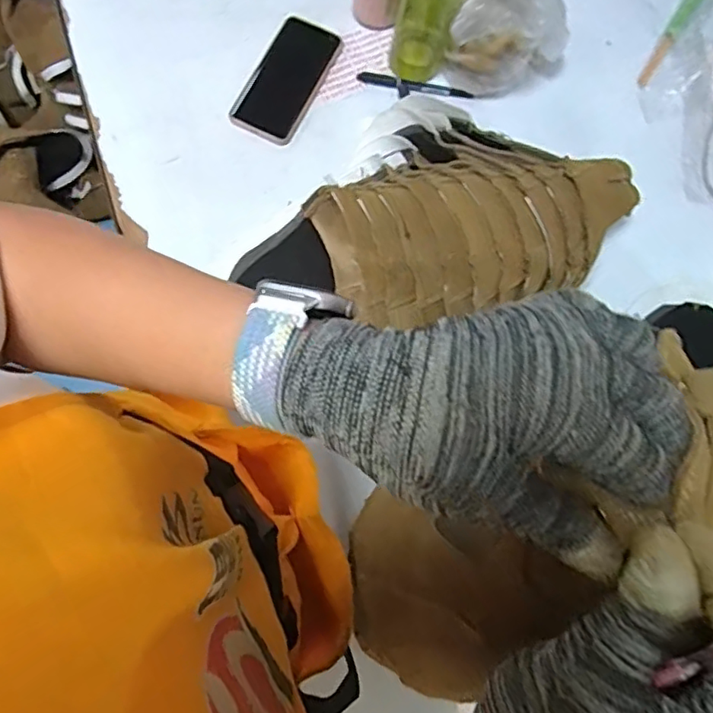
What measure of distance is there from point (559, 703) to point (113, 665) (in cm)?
15.0

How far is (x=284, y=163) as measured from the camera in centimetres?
69.6

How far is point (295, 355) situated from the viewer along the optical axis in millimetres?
236

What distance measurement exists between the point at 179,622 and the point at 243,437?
189 millimetres

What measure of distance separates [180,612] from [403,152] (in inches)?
20.34

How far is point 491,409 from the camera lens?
0.209 meters

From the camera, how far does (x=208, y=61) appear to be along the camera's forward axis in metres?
0.717

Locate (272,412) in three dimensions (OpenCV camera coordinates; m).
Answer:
(-0.035, 0.023, 0.243)

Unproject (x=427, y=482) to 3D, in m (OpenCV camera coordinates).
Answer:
(0.025, 0.045, 0.220)

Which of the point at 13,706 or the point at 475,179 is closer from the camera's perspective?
the point at 13,706

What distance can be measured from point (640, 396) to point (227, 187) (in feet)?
1.891

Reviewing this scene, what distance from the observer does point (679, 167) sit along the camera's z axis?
0.754 m

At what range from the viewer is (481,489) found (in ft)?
0.714

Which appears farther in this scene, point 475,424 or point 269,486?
point 269,486

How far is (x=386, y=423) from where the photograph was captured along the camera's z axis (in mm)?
221

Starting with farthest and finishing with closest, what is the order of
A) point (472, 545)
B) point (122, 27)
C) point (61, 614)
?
point (122, 27) → point (472, 545) → point (61, 614)

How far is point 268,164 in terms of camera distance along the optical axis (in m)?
0.694

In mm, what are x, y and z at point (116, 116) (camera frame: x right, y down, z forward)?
(-290, -290, 687)

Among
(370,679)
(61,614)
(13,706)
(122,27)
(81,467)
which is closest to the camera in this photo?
(13,706)

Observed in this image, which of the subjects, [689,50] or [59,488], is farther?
[689,50]

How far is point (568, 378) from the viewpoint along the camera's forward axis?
8.28 inches

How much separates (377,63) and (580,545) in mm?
676

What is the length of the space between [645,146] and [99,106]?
67.0 centimetres
